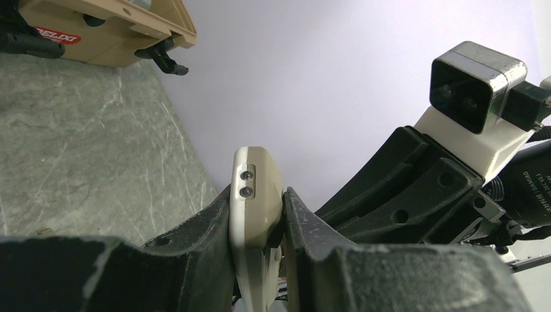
[INFO] estimated 3D distance, point 423,235 to the remote control at 260,175 (millimetres): 117
[INFO] camera depth of the remote control at 260,175 (millimetres): 114
[INFO] est. distance point 423,193 to point 347,168 (millimetres): 588
[INFO] spatial distance point 482,106 to point 515,79 (millimetres): 19
[INFO] greater camera distance (point 104,97, point 423,193): point 104,97
[INFO] measured depth of point 482,106 (millimetres): 152
[INFO] nearer the camera, point 357,236 or point 347,168: point 357,236
[INFO] point 104,97 / point 357,236 distance (millimetres): 511
